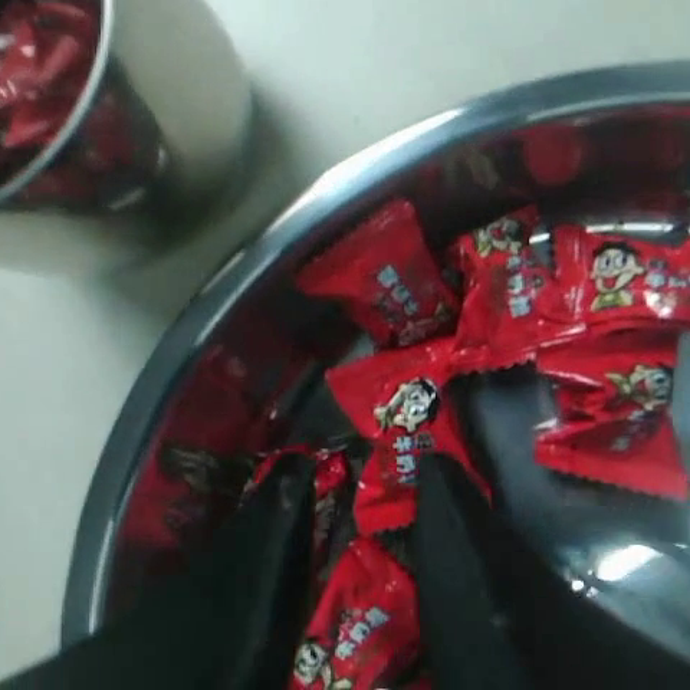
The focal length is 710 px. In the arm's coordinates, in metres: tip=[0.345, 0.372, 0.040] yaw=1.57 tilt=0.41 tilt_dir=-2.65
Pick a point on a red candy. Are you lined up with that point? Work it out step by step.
Red candy: pixel (381, 272)
Where the gripper would land: (393, 467)
Offset right in the image ≈ -0.004 m
Offset up in the image ≈ 0.041 m
Image right, in the arm's axes = (cos(yaw), sin(yaw)) = (cos(1.57), sin(1.57)) = (0.001, 1.000)
Image up, in the arm's axes = (-sin(yaw), cos(yaw)) = (-1.000, 0.001)
Move = offset right * image right + offset up * image up = -0.004 * (0.001, 1.000) + 0.041 * (-1.000, 0.001) = (-0.041, -0.004) m
Goal = tip + move = (0.345, 0.372) + (-0.041, -0.004) = (0.304, 0.368) m
Length of the move = sqrt((-0.041)^2 + (-0.004)^2) = 0.041 m
Lined up (within 0.02 m)? 0.041 >= 0.02, so no
